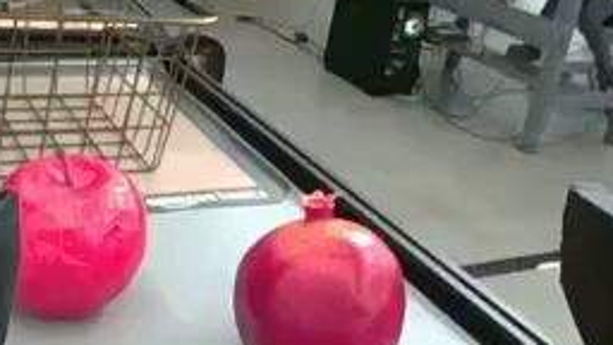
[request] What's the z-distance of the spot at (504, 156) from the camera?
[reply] 128.1 in.
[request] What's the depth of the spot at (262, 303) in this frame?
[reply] 14.1 in.
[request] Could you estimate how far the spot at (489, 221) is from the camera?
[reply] 104.8 in.
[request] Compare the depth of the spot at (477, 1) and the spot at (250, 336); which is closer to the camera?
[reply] The spot at (250, 336).
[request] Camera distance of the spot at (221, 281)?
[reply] 17.8 in.
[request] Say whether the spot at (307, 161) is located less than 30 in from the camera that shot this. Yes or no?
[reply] Yes.
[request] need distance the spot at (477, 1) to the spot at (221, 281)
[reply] 127.5 in.
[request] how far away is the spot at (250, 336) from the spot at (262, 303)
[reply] 0.8 in.
